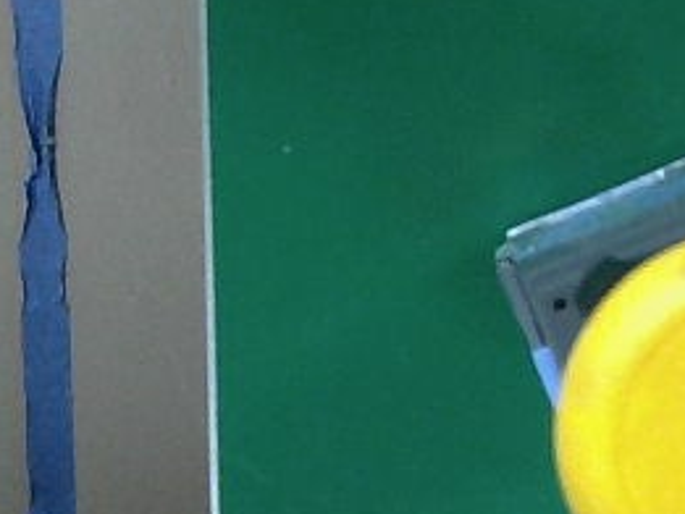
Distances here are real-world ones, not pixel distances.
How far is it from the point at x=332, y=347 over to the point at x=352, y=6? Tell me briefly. approx 5.1 cm
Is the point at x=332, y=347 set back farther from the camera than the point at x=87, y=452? Nope
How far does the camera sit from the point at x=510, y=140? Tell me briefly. Close to 17.9 cm.
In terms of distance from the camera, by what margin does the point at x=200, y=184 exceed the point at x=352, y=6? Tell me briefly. About 8.0 cm.
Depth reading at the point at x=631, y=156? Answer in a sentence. The point at x=631, y=156 sits about 17.8 cm away.
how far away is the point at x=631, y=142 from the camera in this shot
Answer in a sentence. That's 17.8 cm.
